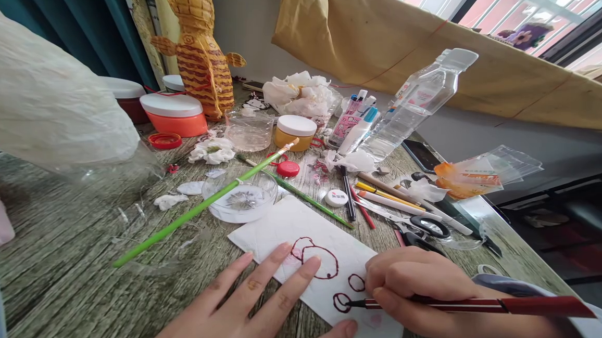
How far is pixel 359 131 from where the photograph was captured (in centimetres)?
27.1

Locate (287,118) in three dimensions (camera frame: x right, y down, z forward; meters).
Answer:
(-0.020, -0.106, 0.268)

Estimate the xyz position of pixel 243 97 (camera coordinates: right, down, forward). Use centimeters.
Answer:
(-14.0, -23.4, 42.5)

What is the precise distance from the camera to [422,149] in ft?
1.350

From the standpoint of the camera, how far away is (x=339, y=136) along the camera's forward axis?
1.014 feet

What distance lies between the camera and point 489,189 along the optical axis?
0.801 ft

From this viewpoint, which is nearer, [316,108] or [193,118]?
[193,118]

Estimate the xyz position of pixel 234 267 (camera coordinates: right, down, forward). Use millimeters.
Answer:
(-52, 104, 135)

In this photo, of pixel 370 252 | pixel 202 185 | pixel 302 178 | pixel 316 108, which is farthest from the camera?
pixel 316 108

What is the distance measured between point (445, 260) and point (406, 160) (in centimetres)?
30.8

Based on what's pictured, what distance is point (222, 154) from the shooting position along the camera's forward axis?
8.89 inches

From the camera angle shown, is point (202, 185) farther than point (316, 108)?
No

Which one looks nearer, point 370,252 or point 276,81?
point 370,252

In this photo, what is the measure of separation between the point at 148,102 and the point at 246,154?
0.467 feet

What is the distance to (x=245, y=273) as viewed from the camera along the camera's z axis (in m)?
0.141

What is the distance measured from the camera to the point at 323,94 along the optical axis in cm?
29.1

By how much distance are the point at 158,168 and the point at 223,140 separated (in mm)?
84

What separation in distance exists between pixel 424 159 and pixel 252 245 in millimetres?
420

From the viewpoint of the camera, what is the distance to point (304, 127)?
267 millimetres

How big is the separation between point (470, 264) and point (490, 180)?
6.35 inches

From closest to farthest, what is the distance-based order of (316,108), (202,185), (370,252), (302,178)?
(370,252) < (202,185) < (302,178) < (316,108)

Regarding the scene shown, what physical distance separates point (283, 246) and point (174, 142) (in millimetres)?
234

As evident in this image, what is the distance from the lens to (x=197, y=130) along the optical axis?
0.872 feet
